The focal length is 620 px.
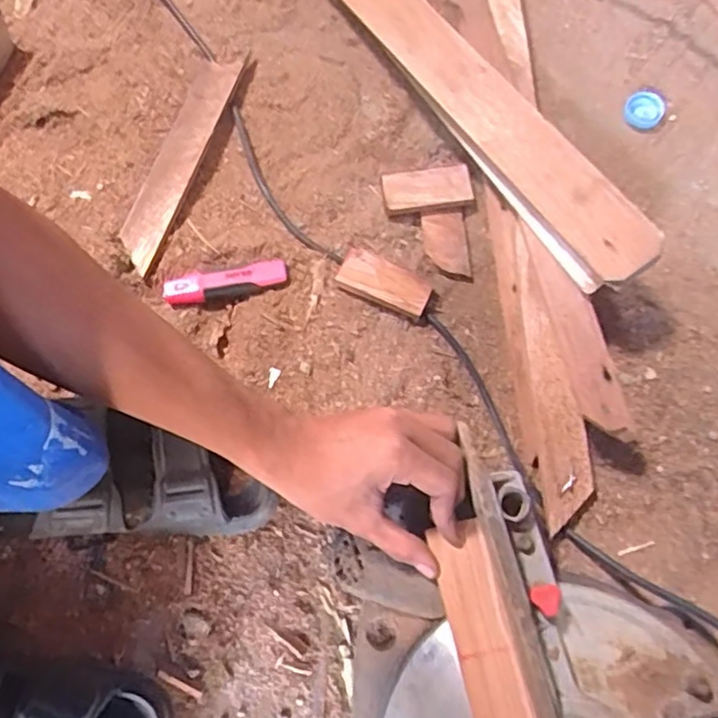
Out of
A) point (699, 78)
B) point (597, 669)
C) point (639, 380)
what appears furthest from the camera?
point (699, 78)

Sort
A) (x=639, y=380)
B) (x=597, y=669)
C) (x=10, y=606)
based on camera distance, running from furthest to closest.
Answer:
(x=639, y=380) → (x=10, y=606) → (x=597, y=669)

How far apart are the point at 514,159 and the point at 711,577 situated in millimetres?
344

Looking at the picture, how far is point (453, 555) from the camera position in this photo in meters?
0.406

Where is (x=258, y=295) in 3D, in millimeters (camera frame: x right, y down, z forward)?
(-86, -54, 534)

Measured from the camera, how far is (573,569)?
45.1cm

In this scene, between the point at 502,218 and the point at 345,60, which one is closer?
the point at 502,218

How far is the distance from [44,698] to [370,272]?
0.374 m

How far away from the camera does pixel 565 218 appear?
1.519ft

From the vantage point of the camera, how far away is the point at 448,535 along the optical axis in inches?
15.86

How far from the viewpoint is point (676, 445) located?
479 mm

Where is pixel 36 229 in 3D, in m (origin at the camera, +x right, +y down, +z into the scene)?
(-0.172, -0.069, 0.330)

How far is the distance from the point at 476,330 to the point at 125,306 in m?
0.286

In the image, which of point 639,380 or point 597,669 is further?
point 639,380

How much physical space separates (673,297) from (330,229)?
0.966ft

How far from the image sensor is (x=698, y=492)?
46.5 centimetres

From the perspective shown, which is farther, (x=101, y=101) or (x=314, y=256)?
(x=101, y=101)

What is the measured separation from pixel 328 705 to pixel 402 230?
37.7cm

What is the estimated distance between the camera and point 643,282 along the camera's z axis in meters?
0.515

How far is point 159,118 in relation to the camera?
23.76 inches

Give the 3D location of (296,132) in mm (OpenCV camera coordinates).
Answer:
(-60, -220, 603)

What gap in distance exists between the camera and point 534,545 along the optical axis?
0.397m

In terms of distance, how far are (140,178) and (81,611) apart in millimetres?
371
